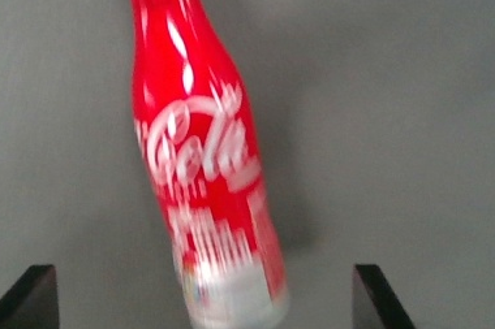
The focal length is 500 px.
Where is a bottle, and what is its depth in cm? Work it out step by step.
Position in the image: (192, 113)
Opposite edges: (139, 144), (251, 119)
Size in pixels = √((251 − 139)² + (144 − 119)²) = 115 px
Actual size ≈ 4.7 cm
Distance from the camera = focal length × actual size / size in pixels = 500 × 4.7 / 115 = 20.4 cm
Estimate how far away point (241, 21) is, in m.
0.227
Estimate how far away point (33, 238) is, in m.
0.248
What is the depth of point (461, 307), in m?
0.273
